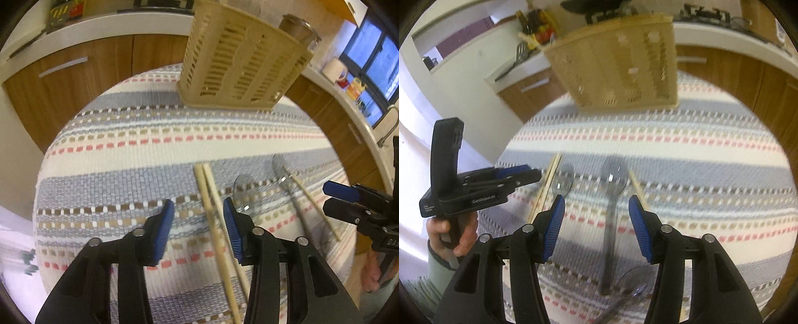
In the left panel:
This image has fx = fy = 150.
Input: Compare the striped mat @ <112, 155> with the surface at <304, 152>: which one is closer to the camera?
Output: The striped mat @ <112, 155>, I think.
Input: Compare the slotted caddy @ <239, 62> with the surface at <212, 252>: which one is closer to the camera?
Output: The surface at <212, 252>, I think.
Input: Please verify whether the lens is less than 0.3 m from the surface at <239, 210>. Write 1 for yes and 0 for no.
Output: 1
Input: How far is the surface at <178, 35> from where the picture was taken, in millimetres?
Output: It's 247 mm away.
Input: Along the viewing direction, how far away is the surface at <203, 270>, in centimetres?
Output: Roughly 11.4 cm.
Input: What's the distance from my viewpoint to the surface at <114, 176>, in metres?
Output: About 0.134 m from the camera.
